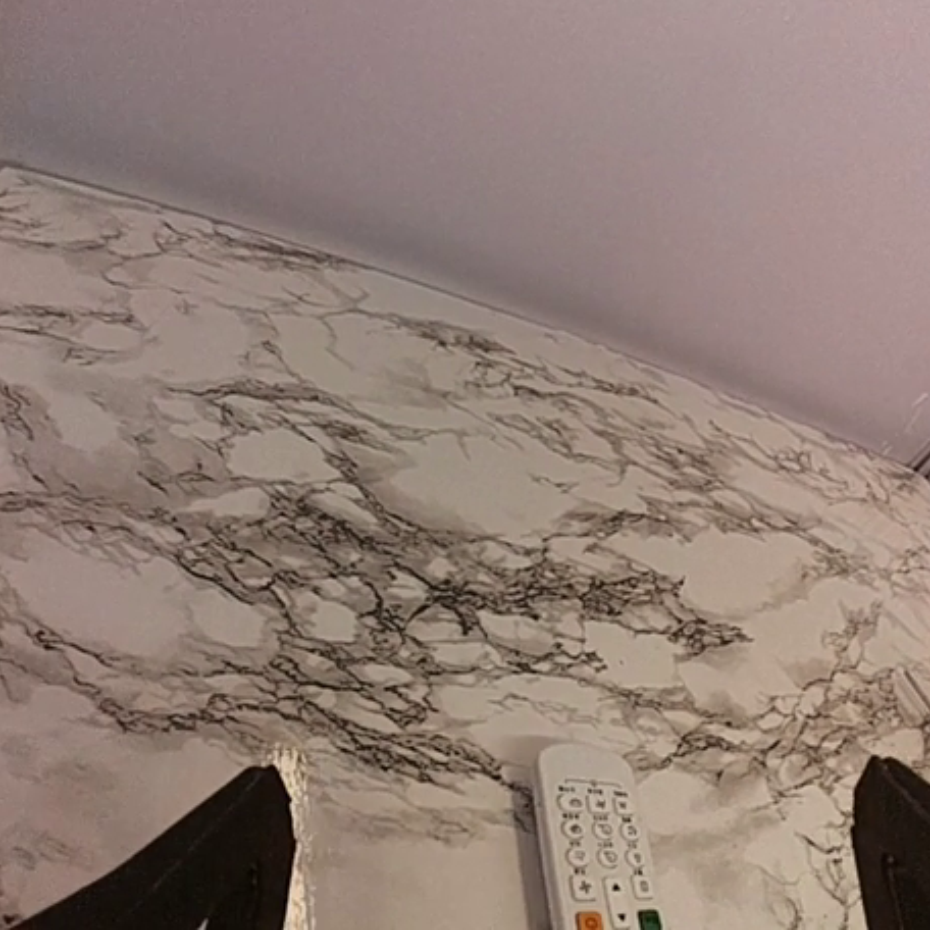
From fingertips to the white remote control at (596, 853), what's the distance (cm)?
16.2

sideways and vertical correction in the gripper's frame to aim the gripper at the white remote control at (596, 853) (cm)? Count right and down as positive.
[1.0, 13.9]

